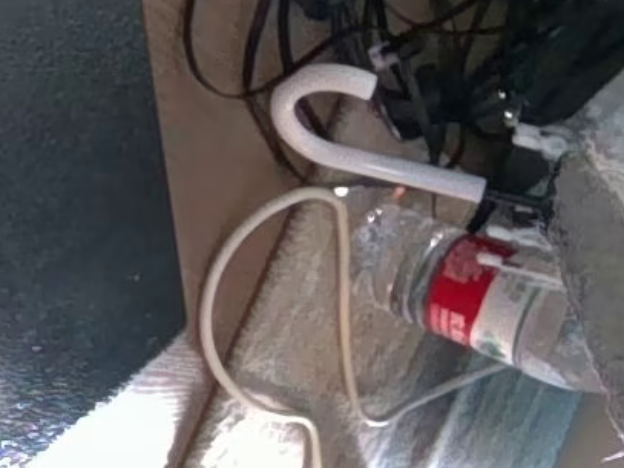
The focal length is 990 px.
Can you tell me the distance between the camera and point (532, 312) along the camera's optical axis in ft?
1.922

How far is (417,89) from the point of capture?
0.590m

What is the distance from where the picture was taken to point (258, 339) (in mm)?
570

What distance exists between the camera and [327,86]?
49.7 cm

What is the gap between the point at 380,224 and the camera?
626mm

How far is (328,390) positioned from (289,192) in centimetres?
18.4

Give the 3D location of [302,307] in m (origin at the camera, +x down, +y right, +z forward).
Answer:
(0.045, -0.008, 0.601)

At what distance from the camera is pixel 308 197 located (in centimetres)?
55.6

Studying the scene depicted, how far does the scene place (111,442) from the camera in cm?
48.6

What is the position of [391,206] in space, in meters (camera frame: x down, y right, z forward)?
(-0.016, 0.045, 0.636)

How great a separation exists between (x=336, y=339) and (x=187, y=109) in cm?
25.2

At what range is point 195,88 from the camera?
1.484 ft

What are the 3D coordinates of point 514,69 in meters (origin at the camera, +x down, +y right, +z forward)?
(-0.098, 0.116, 0.630)

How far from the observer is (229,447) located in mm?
582
